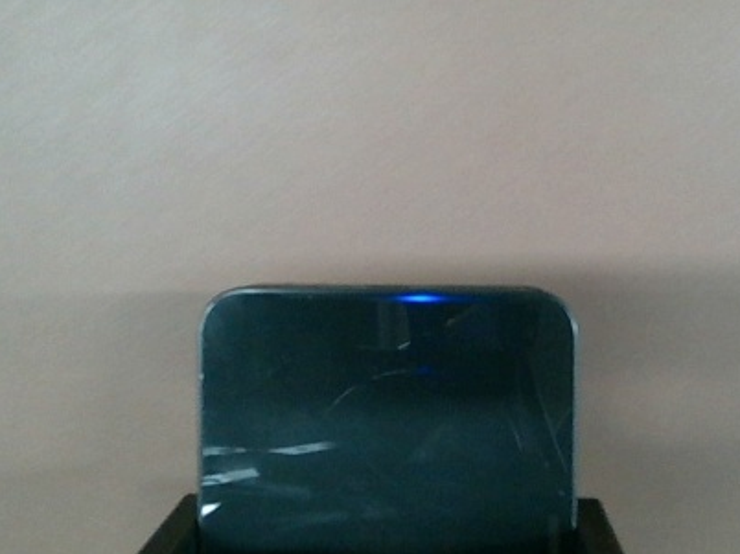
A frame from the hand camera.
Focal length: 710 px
The real-world distance between the surface at (442, 346) and the black phone located at (387, 431) is approximately 0.7 inches.
The real-world distance between the surface at (2, 442) and the surface at (111, 462) is approximately 1.1 inches.
In this image, the depth of the black phone located at (387, 431) is roughly 5.3 inches.
In camera coordinates, the surface at (227, 420) has a depth of 5.3 inches.
